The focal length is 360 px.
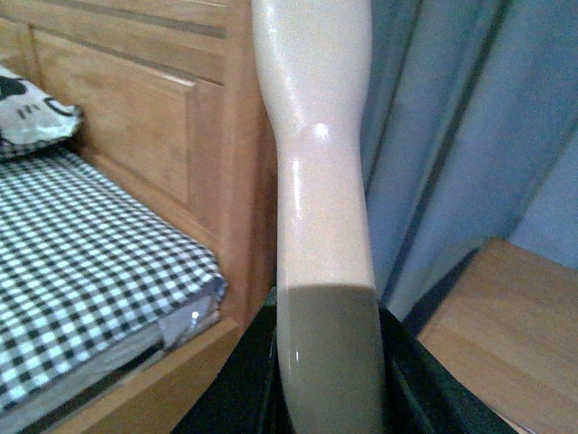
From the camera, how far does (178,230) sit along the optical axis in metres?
0.588

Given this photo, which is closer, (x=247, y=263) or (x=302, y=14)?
(x=302, y=14)

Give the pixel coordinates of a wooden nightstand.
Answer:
(506, 335)

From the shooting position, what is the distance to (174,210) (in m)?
0.597

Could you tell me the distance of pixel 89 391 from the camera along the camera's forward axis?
41.2cm

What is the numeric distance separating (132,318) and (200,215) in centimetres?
17.8

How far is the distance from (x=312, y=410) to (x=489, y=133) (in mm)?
709

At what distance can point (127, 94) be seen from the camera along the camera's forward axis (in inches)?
23.52

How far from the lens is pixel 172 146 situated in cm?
55.6

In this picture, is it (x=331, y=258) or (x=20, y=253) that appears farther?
(x=20, y=253)

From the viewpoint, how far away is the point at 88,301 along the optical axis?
0.423m

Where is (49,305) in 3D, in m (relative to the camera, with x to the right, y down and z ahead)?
(-0.273, 0.095, 0.405)

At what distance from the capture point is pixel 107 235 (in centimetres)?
54.5

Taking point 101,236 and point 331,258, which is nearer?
point 331,258

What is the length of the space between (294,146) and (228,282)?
459 millimetres

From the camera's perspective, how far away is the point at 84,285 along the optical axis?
1.439 feet

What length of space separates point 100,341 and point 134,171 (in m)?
0.333

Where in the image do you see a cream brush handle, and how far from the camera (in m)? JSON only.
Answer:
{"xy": [321, 181], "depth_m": 0.086}

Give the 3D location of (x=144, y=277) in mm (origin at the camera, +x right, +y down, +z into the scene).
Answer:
(-190, 73, 470)
